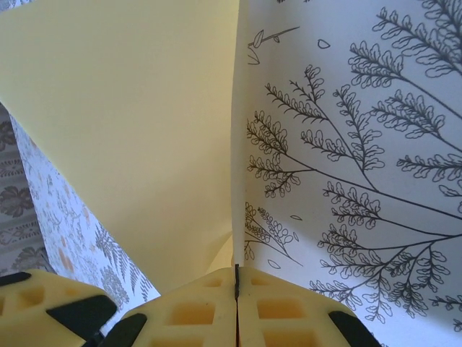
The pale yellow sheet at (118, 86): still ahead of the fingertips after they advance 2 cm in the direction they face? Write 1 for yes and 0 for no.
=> 1
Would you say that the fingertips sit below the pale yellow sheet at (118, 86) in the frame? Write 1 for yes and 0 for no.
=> 1
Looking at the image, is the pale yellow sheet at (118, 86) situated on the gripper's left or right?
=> left
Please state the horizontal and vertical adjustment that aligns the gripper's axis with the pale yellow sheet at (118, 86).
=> 4.4 cm left, 5.7 cm up
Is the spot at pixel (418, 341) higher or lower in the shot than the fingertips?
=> lower
